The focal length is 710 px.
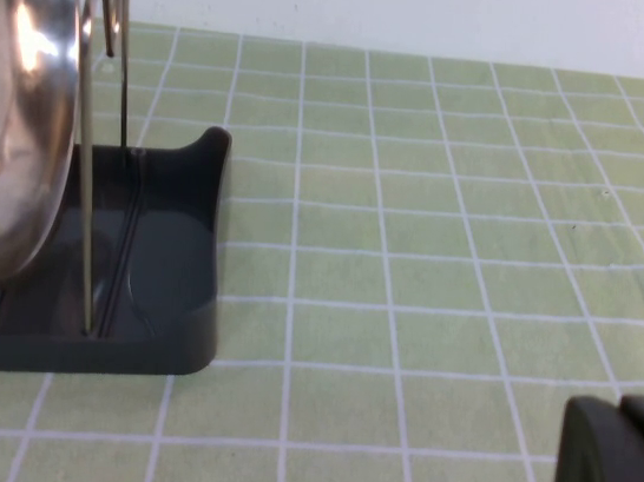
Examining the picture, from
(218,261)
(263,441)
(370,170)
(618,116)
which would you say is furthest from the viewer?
(618,116)

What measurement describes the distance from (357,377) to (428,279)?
8.0cm

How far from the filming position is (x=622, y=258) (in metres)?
0.410

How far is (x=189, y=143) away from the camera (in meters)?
0.446

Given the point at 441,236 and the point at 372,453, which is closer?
the point at 372,453

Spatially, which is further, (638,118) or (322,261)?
(638,118)

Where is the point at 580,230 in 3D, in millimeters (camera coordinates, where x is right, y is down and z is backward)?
(154, -6, -426)

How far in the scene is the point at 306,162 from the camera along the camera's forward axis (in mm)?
445

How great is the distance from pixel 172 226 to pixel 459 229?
0.162m

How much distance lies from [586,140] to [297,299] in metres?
0.270

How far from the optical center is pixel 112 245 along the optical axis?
0.368 metres

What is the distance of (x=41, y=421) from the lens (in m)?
0.286

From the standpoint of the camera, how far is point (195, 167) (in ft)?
1.295

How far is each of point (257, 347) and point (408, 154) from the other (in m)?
0.194

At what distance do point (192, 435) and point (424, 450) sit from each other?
0.312 feet

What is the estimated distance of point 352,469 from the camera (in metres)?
0.286

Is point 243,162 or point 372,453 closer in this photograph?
point 372,453

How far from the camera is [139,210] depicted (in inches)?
15.39

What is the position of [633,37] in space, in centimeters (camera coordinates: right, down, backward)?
(24.3, -15.9, -56.4)

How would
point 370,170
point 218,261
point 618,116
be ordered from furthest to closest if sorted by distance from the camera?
point 618,116, point 370,170, point 218,261

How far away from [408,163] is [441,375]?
0.564ft

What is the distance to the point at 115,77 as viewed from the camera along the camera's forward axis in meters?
0.493

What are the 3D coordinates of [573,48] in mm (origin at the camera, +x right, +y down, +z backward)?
(198, -151, -569)
